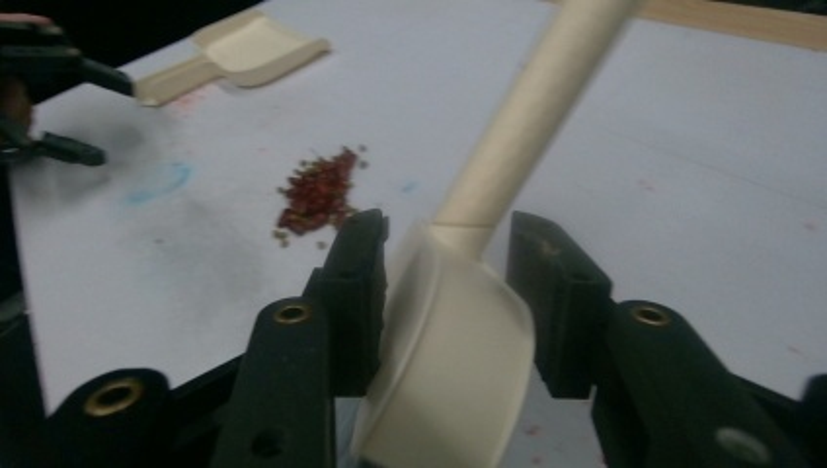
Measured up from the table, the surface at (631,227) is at 0 centimeters.
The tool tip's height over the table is 9 centimeters.
